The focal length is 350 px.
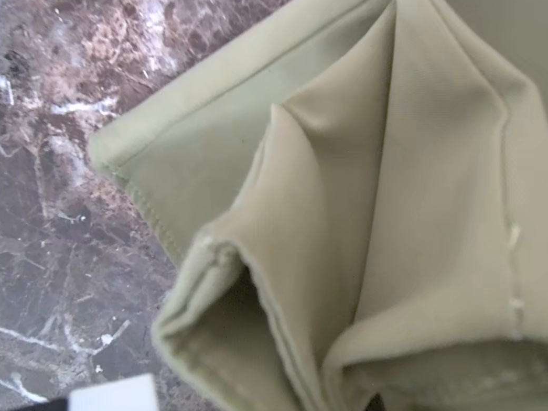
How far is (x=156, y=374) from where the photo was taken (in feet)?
0.741

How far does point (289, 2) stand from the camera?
150 millimetres

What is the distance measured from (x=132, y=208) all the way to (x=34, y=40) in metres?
0.102

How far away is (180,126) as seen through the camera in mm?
189

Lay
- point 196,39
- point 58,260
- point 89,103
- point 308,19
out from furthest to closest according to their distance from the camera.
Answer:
1. point 58,260
2. point 89,103
3. point 196,39
4. point 308,19

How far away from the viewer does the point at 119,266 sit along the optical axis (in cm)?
22.5

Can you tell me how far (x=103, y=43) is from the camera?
0.674 feet

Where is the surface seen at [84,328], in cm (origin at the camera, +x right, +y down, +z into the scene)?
(-11.3, 7.3, 24.8)

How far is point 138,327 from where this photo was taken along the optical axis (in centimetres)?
22.6

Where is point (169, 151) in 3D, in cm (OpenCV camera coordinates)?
(-5.0, -2.6, 19.6)

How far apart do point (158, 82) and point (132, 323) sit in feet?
0.426

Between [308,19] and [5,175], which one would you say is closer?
[308,19]

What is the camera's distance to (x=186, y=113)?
0.185m

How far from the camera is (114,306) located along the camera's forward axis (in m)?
0.233

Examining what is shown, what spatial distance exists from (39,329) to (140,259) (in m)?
0.105

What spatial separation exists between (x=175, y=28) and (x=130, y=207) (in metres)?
0.091

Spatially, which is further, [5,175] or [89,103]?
[5,175]

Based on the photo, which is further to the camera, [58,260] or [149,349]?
[58,260]

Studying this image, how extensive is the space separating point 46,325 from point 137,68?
17.2 cm

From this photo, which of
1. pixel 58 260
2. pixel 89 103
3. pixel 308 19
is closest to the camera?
pixel 308 19

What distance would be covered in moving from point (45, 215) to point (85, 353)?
8.4 centimetres

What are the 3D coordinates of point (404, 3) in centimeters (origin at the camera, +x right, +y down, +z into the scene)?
(4.4, -6.3, 11.2)

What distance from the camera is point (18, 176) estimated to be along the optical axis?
25.3 cm
